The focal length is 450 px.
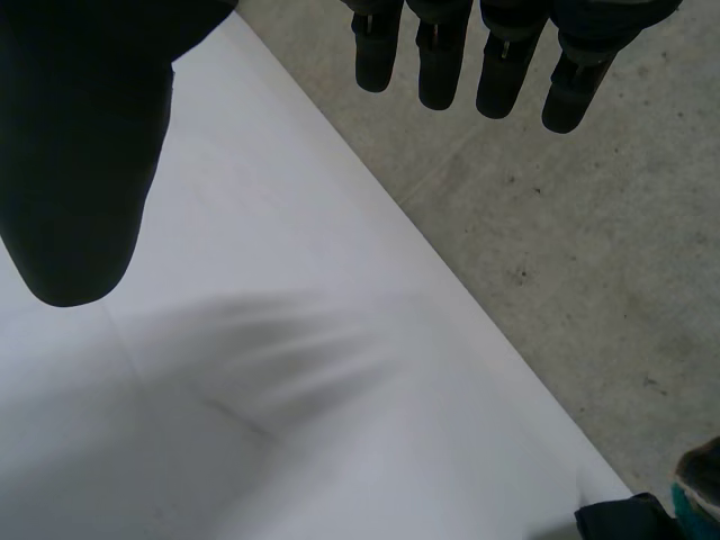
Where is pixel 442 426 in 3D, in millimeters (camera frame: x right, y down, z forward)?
(64, 118, 326)

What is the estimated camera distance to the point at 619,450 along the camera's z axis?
22.30 inches

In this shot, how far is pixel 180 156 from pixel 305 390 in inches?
7.89

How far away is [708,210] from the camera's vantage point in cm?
52.1

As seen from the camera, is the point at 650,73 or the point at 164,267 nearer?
the point at 164,267

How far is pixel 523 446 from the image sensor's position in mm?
407

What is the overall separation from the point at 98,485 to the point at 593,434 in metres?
0.61

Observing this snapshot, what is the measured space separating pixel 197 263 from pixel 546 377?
52.4 centimetres

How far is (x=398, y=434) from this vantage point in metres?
0.28

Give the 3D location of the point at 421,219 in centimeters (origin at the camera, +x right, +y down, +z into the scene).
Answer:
(10.3, -7.3, 70.4)

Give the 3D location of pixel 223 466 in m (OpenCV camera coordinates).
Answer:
(-0.055, 0.083, 0.183)

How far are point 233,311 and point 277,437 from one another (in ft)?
0.25

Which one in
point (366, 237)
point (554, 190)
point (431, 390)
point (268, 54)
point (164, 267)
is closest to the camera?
point (164, 267)

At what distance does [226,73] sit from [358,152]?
27.1cm

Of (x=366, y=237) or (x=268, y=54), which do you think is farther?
(x=268, y=54)

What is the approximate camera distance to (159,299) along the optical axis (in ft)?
0.72

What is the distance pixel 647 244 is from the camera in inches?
21.69

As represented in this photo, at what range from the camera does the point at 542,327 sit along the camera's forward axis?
0.61m

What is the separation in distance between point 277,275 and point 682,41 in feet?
1.89

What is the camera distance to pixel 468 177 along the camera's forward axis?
0.67 m

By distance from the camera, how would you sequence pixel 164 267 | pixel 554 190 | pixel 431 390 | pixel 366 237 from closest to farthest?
pixel 164 267 → pixel 431 390 → pixel 366 237 → pixel 554 190

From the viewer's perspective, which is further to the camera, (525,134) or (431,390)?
(525,134)

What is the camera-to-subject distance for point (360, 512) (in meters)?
0.22
